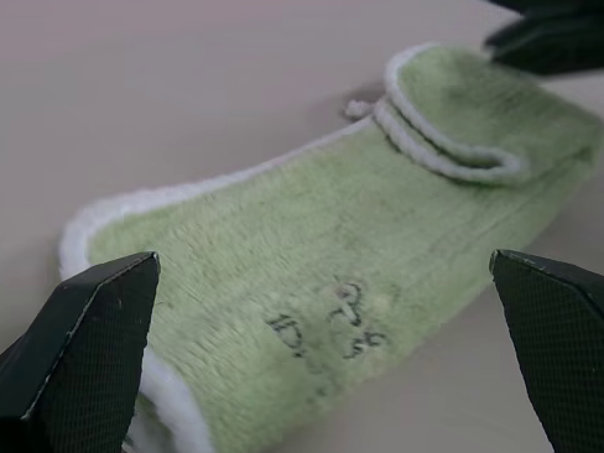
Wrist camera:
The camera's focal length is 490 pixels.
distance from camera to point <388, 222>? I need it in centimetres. 22.0 cm
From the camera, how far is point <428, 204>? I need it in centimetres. 23.6 cm
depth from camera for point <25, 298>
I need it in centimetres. 16.8 cm
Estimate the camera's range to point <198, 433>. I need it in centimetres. 12.3 cm
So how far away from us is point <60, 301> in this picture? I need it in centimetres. 7.1 cm
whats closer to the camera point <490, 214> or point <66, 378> Point <66, 378>
